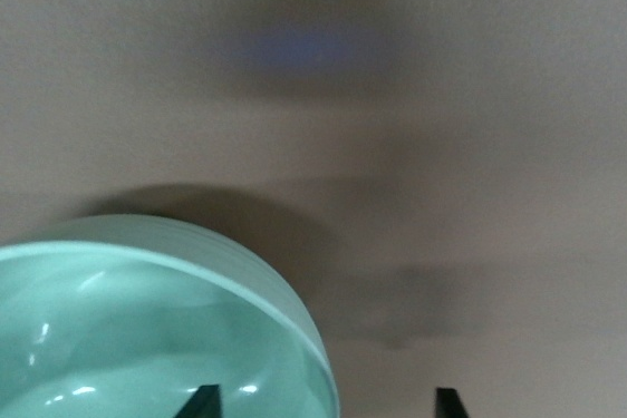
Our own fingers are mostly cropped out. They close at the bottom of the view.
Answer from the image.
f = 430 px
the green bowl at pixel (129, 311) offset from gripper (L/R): Left 85mm
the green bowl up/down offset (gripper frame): Up 31mm
